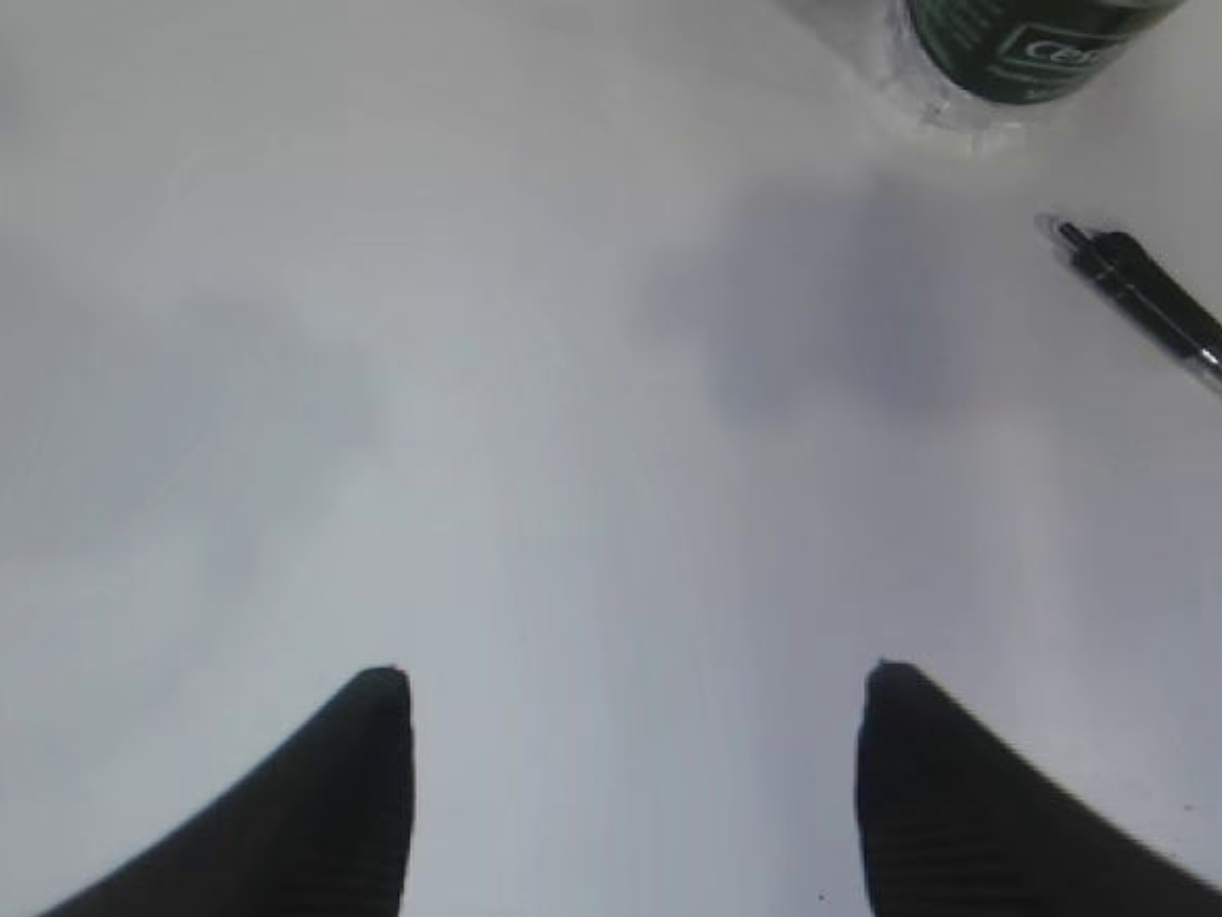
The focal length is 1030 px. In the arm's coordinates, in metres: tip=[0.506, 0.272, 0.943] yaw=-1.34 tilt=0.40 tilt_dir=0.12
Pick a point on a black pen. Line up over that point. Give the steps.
Black pen: at (1110, 260)
Going straight down, the gripper lands at: (596, 601)
Offset right in the image ≈ 0.142 m
Offset up in the image ≈ 0.098 m
Image right, in the arm's axes = (cos(yaw), sin(yaw)) = (cos(-1.34), sin(-1.34)) = (0.229, -0.973)
Image up, in the arm's axes = (-sin(yaw), cos(yaw)) = (0.973, 0.229)
Move = offset right × image right + offset up × image up = 0.142 × (0.229, -0.973) + 0.098 × (0.973, 0.229) = (0.128, -0.116) m
Target = tip + move = (0.506, 0.272) + (0.128, -0.116) = (0.634, 0.156) m
Distance to move = √(0.128² + (-0.116)²) = 0.173 m
Already lined up (within 0.02 m)? 0.173 ≥ 0.02, so no
